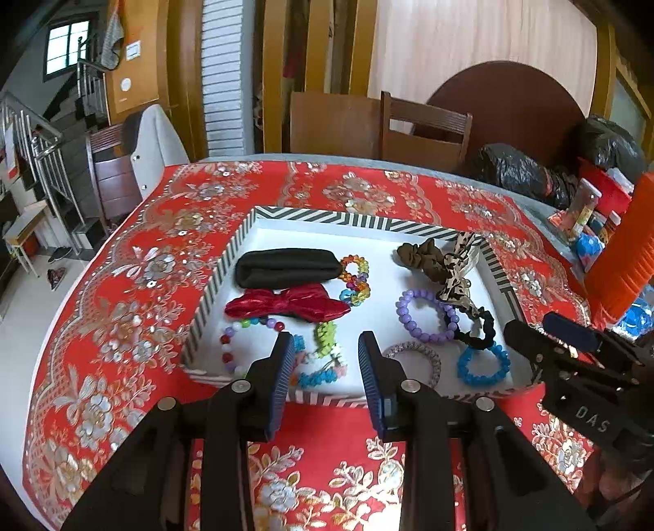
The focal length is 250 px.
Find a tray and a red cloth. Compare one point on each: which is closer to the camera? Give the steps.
Tray: at (269, 227), depth ≈ 32.7 cm
Red cloth: at (310, 301), depth ≈ 22.6 cm
Depths: 22.6 < 32.7
Answer: red cloth
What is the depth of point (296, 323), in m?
0.237
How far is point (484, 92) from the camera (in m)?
0.745
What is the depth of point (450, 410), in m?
0.068
